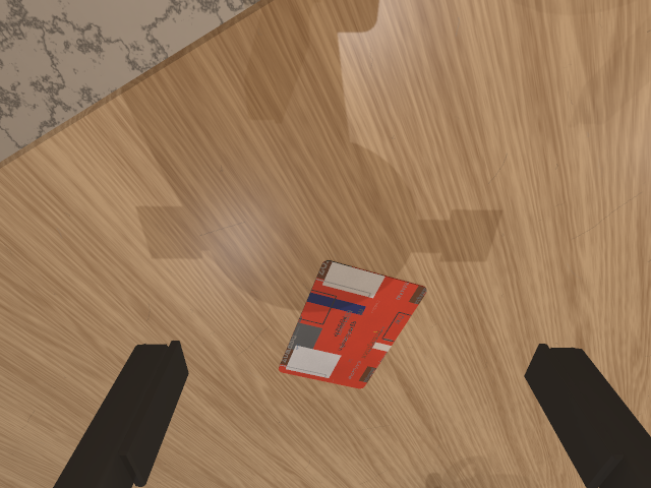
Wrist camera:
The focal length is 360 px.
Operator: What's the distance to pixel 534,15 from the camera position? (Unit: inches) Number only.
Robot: 4.5
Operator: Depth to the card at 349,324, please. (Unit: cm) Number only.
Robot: 18.9
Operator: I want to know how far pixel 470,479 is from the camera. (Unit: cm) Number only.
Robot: 28.8
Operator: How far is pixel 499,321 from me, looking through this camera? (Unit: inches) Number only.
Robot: 7.5
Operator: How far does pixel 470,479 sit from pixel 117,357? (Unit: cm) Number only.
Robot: 27.8
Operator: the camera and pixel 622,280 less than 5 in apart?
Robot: no
